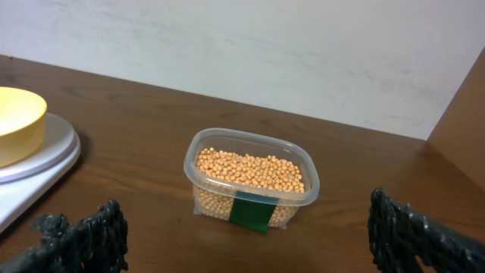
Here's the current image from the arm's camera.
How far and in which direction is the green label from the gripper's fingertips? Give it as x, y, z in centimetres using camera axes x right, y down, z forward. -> 1.3, 5.1, 17.9
